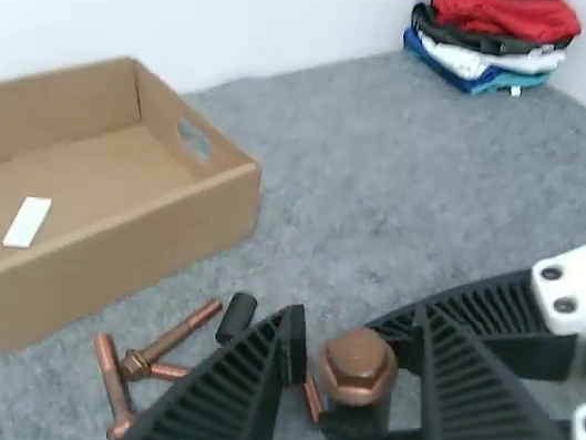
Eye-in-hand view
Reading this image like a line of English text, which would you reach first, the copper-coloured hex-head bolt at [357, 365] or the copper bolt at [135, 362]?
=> The copper bolt.
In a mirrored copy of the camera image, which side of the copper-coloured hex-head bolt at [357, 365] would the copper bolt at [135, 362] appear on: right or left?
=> Right.
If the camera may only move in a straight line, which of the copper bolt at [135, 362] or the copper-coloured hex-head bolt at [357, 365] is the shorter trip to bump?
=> The copper-coloured hex-head bolt.
